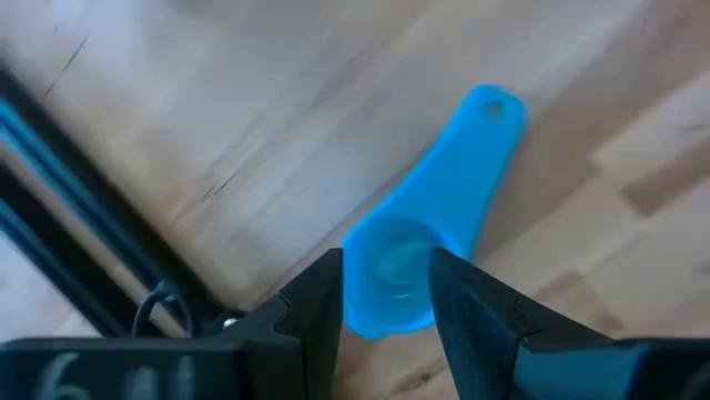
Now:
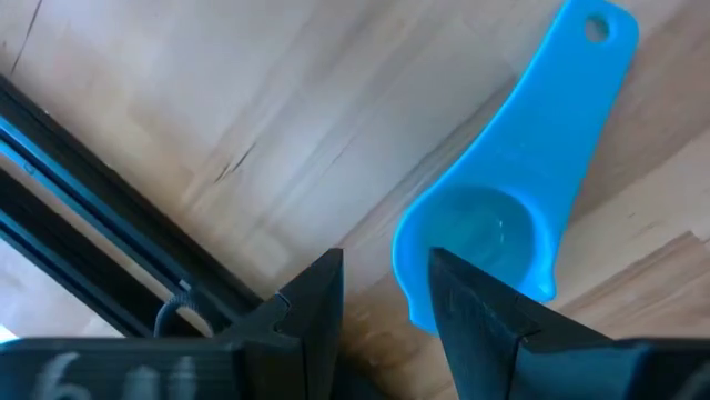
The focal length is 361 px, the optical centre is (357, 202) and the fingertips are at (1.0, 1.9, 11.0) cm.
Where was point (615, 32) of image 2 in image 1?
[508, 113]
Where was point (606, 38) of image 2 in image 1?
[502, 116]
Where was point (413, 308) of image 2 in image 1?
[354, 322]
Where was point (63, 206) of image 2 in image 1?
[66, 210]
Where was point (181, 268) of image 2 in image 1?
[161, 272]
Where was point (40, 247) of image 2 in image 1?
[38, 244]
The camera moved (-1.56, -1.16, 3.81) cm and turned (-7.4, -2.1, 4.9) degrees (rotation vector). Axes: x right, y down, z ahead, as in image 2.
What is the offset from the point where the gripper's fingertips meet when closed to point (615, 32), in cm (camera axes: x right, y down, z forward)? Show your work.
Match in image 1: (508, 113)
Lens distortion: small
Corrected for the turn = (508, 113) rotated by (7.4, 2.1, -4.9) degrees = (520, 46)
Shift in x = 520 - 615 = -95 px
Pixels from centre = 520 - 357 = 163 px
Depth = (focal length × move right - pixels from centre × move ahead) / shift = (361 × (-1.56) - 163 × 3.81) / (-95) = (-563.16 - 621.03) / (-95) = -1184.19 / (-95) = 12.5 cm
Right of the camera ≈ 9.1 cm
Down from the camera ≈ -5.9 cm
Offset = (right, down, depth) - fingertips = (9.1, -5.9, 12.5) - (1.0, 1.9, 11.0) = (8.1, -7.8, 1.5) cm
Between the fingers? no
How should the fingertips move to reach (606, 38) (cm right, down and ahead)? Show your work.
Match in image 1: (502, 116)
Lens distortion: small
Corrected for the turn = (502, 116) rotated by (7.4, 2.1, -4.9) degrees = (514, 49)
Shift in x = 514 - 606 = -92 px
Pixels from centre = 514 - 357 = 157 px
Depth = (focal length × move right - pixels from centre × move ahead) / shift = (361 × (-1.56) - 157 × 3.81) / (-92) = (-563.16 - 598.17) / (-92) = -1161.33 / (-92) = 12.6 cm
Right of the camera = (x - centre x) × depth / focal length = (606 - 357) × 12.6 / 361 = 8.7 cm
Down from the camera = (y - centre y) × depth / focal length = (38 - 202) × 12.6 / 361 = -5.7 cm
Offset = (right, down, depth) - fingertips = (8.7, -5.7, 12.6) - (1.0, 1.9, 11.0) = (7.7, -7.6, 1.6) cm
Between the fingers? no
